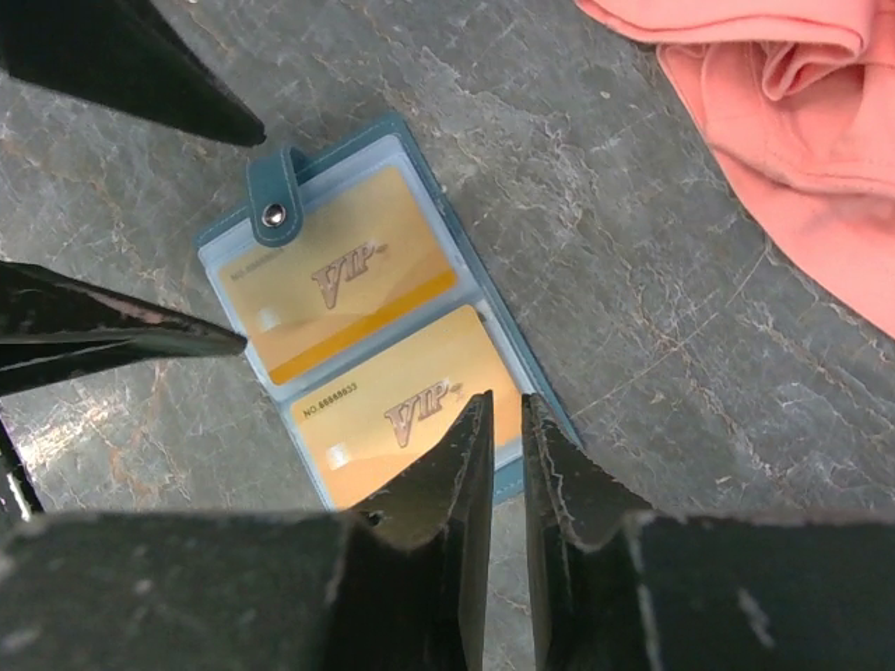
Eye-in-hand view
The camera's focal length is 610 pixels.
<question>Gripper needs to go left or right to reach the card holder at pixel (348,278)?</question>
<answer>left</answer>
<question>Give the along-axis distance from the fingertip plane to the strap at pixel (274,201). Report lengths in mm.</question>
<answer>Estimated 103 millimetres.</answer>
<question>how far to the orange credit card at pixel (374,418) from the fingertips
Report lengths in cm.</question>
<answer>Something like 10.3 centimetres.</answer>
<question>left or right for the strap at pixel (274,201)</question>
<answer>Left!</answer>
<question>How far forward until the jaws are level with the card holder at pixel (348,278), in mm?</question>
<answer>86 millimetres more.</answer>
